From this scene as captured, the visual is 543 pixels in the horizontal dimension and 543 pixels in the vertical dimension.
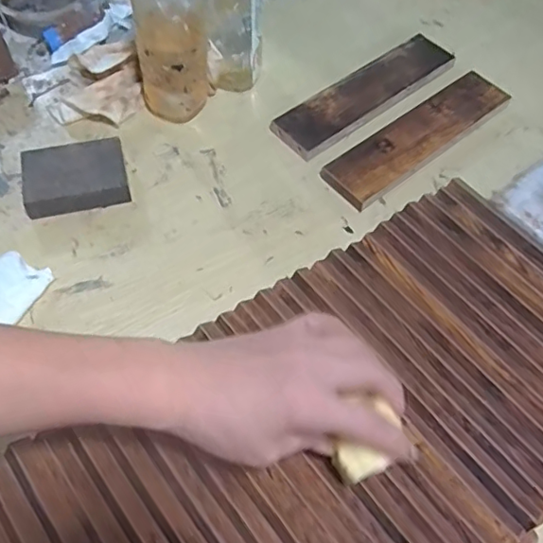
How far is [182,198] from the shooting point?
57.5 cm

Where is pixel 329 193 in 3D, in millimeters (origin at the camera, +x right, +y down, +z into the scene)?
(60, -81, 585)

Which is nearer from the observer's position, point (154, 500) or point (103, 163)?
point (154, 500)

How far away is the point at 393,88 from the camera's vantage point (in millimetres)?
662

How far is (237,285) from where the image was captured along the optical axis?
0.523m

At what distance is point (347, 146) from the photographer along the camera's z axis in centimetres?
61.1

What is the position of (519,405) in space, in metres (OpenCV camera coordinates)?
(0.185, 0.100, 0.421)

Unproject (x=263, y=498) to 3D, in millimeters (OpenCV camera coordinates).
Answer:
(-5, 150, 374)

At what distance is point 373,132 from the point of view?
622mm

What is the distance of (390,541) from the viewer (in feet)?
1.200

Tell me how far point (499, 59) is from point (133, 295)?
56.8cm

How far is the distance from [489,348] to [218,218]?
27.9 cm

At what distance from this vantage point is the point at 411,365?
0.428 metres

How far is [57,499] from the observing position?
0.372m

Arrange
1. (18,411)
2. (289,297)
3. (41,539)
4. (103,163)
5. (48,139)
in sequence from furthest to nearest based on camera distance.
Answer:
1. (48,139)
2. (103,163)
3. (289,297)
4. (41,539)
5. (18,411)

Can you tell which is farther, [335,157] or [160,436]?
[335,157]

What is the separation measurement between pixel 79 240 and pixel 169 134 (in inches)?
6.50

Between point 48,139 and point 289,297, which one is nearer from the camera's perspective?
point 289,297

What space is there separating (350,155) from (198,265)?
205mm

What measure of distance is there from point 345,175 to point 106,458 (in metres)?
0.360

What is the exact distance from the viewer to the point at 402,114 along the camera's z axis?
2.092 ft

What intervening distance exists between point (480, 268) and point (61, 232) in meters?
0.393

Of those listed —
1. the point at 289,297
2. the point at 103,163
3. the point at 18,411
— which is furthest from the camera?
the point at 103,163
